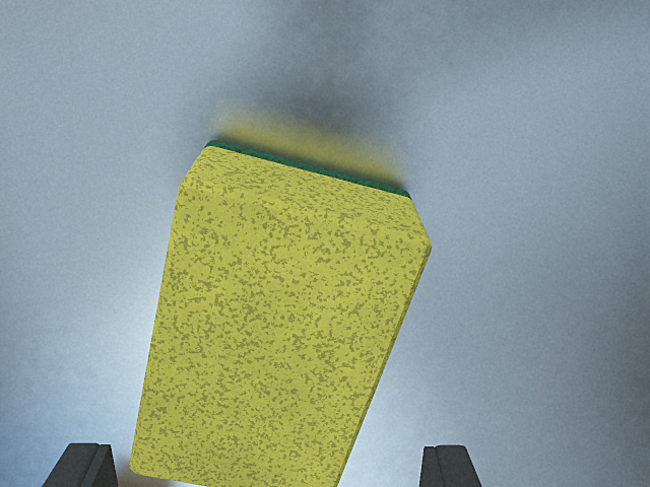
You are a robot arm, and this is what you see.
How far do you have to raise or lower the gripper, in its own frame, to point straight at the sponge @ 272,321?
up 0.015 meters
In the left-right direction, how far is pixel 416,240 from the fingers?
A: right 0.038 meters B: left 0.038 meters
A: right 0.038 meters
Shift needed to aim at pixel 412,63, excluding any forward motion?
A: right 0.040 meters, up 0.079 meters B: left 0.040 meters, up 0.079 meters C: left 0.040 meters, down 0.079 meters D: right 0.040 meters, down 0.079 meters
A: right 0.040 meters, up 0.079 meters
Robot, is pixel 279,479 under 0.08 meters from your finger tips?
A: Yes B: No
A: Yes
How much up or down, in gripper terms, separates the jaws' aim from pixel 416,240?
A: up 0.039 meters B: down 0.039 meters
A: up 0.039 meters
